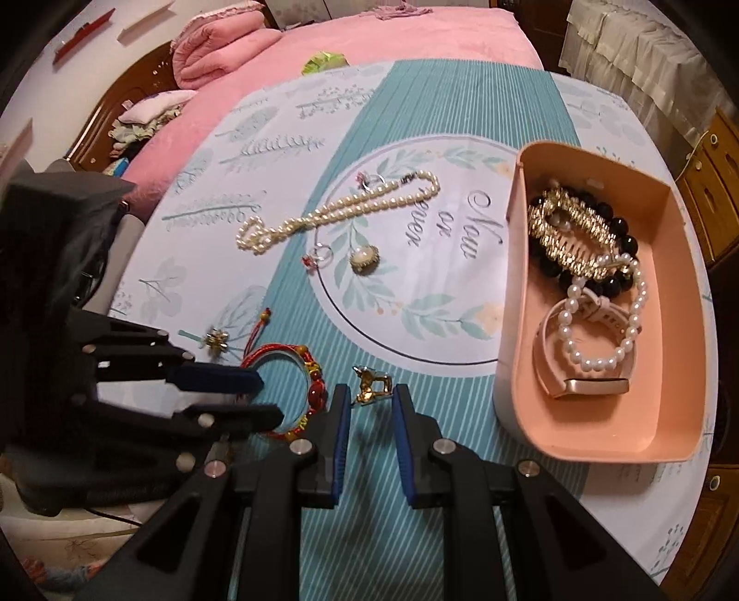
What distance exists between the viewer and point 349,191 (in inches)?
8.19

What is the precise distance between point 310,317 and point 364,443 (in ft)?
0.279

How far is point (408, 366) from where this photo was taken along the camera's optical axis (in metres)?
0.154

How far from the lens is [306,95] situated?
303mm

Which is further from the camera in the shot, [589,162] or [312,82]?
[312,82]

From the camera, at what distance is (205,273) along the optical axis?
221mm

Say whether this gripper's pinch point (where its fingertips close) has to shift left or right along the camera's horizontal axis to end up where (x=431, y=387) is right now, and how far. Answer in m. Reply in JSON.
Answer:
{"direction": "right", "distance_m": 0.032}

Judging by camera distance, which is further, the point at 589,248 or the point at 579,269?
the point at 589,248

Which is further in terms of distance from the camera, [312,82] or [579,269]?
[312,82]

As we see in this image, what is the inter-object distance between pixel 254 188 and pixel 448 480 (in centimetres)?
28.3

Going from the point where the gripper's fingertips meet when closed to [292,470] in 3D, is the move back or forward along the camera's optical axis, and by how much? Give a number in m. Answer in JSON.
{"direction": "back", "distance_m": 0.062}

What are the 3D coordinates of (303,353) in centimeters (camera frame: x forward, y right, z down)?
(16.8, -4.1, 2.1)

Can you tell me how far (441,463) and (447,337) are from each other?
0.090 meters

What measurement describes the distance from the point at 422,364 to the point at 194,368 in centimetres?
12.6

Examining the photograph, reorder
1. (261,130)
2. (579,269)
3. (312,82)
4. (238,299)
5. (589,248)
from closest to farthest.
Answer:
(579,269) < (589,248) < (238,299) < (261,130) < (312,82)

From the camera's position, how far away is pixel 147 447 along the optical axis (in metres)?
0.084

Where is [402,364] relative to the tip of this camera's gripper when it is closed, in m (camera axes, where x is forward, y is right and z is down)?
(0.026, 0.017, -0.011)

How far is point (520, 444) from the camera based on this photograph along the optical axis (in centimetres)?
12.4

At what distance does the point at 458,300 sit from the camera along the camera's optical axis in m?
0.159

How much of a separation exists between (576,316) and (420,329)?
0.316 ft

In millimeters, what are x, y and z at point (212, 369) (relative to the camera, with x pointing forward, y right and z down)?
(140, -89, 28)

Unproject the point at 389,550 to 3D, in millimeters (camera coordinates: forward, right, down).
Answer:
(120, 11, 131)

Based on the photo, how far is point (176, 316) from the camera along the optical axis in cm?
21.5

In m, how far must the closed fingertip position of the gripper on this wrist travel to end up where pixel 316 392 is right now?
0.043

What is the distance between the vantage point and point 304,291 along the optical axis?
187 mm

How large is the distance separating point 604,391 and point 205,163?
1.560ft

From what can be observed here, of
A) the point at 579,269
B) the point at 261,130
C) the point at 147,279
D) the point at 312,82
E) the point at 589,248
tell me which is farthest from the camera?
the point at 312,82
